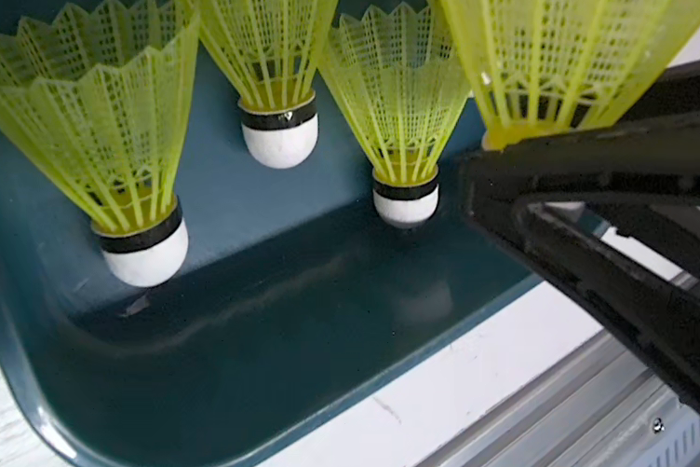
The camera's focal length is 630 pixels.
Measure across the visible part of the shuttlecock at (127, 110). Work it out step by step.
True size ≈ 4.9 cm
Opposite edges: (47, 177), (196, 54)
Size in the image = √((196 − 47)² + (177 − 54)²) = 193 px
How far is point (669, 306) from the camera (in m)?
0.129
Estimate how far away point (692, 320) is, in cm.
12.8
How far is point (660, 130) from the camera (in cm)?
12.4
